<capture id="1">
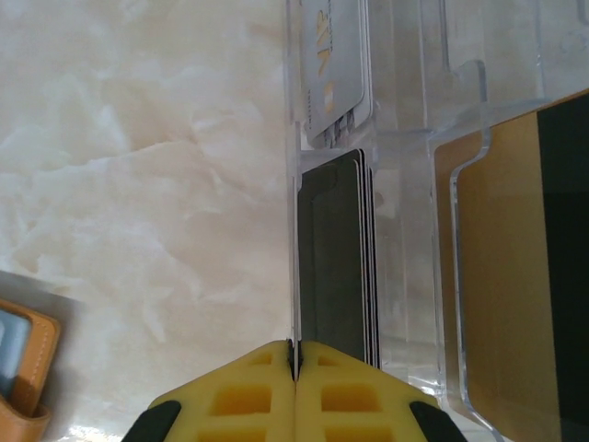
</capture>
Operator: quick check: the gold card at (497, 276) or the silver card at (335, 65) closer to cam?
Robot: Going with the gold card.
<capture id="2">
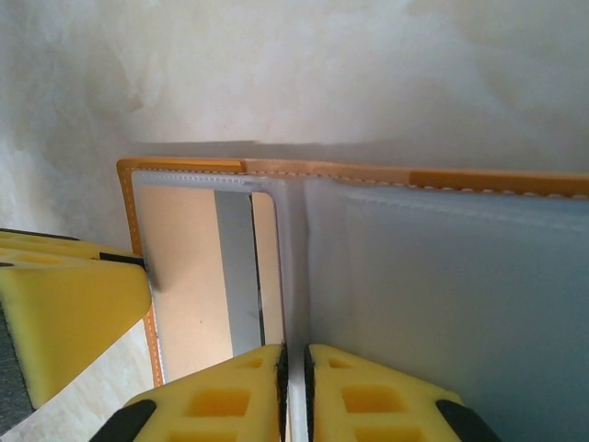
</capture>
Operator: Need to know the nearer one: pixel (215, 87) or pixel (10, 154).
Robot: Should be pixel (215, 87).
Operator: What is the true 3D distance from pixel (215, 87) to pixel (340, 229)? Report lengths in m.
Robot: Somewhere around 0.052m.
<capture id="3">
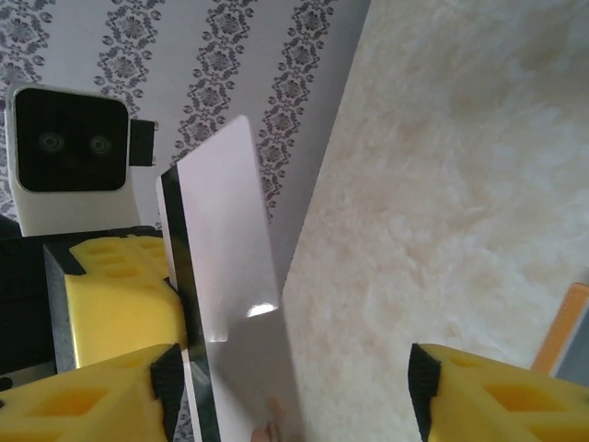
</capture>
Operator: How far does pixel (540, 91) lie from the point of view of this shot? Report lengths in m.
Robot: Maybe 0.278m.
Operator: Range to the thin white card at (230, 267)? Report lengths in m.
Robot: Depth: 0.084m.
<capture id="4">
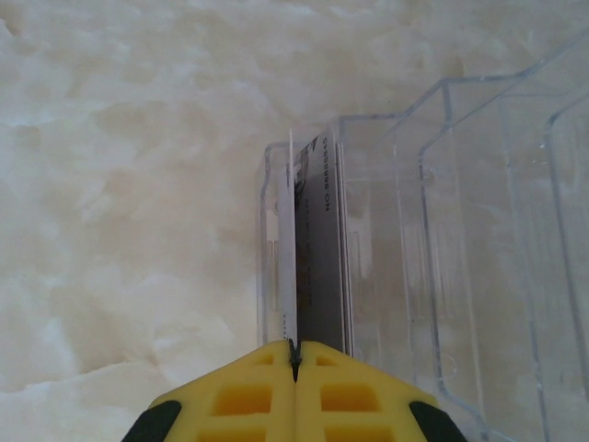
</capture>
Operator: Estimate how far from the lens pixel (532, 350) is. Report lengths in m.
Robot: Depth: 0.160m.
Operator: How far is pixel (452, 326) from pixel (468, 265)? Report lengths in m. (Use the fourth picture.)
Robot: Looks like 0.029m.
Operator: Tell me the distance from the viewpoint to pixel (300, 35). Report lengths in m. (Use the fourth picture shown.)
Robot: 0.182m, roughly.
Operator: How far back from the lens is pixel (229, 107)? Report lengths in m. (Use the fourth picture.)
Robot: The camera is 0.173m from pixel (229, 107).
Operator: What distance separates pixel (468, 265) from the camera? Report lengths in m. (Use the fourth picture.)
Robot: I'd say 0.165m.
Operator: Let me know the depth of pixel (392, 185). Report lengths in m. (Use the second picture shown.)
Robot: Around 0.070m.
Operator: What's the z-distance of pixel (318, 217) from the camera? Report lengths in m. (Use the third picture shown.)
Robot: 0.590m.
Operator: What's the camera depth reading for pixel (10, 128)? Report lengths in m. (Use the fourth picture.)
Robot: The depth is 0.166m.
